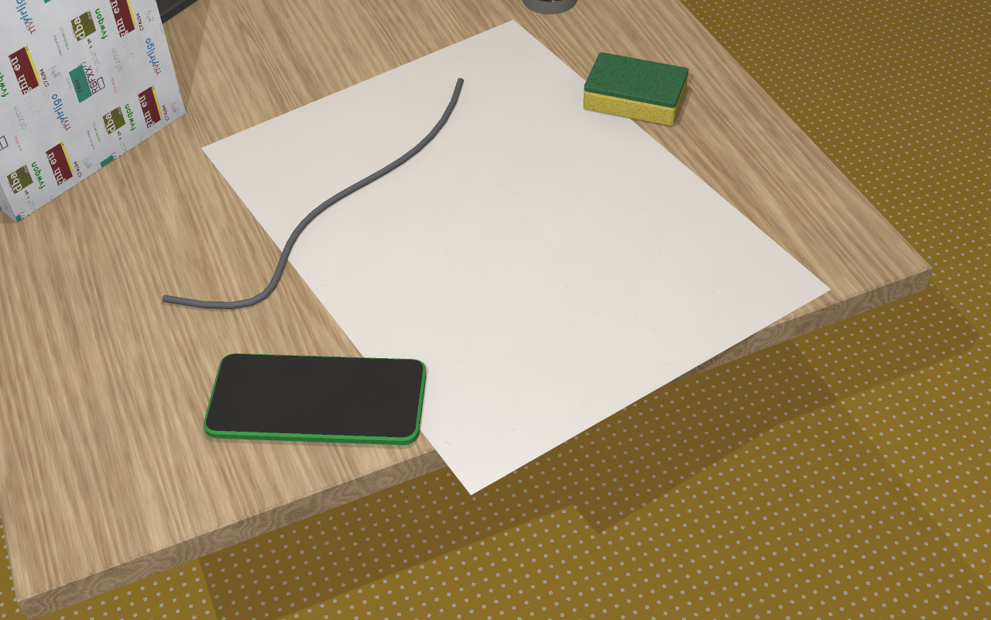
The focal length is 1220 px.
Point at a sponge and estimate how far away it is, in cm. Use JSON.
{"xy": [636, 88], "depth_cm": 111.0}
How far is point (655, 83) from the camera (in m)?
1.115
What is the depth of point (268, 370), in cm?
92.3
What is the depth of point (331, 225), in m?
1.039
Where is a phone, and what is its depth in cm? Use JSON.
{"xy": [317, 399], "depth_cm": 90.4}
